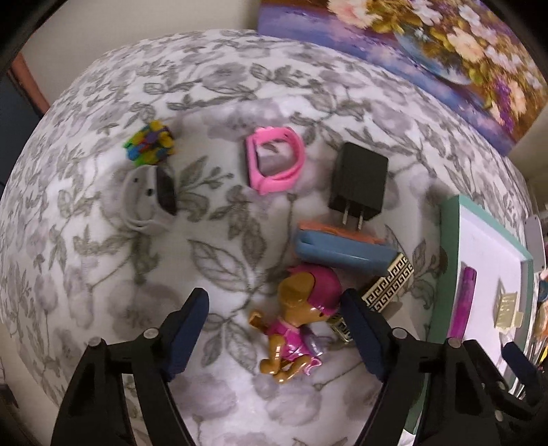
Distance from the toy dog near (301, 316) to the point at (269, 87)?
23.7 centimetres.
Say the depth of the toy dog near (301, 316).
11.4 centimetres.
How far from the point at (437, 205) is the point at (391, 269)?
11.0 centimetres.
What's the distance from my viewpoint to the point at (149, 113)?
18.7 centimetres.
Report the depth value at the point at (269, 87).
20.2 centimetres.
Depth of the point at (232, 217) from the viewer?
15.9 centimetres.
